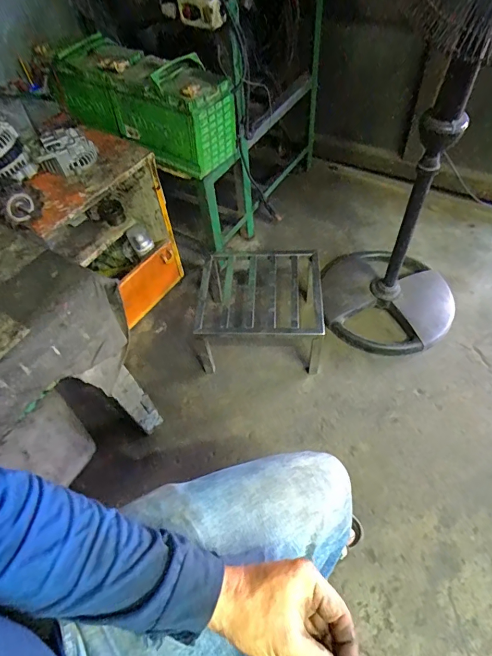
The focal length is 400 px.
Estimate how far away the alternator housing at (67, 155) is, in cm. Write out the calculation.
Opposite edges: (36, 158), (98, 158)
Physical size ≈ 15.8 cm
Size in the image = 98 - 36 = 62 px
Distance from the camera = focal length × physical size / size in the image = 400 × 15.8 / 62 = 101.9 cm
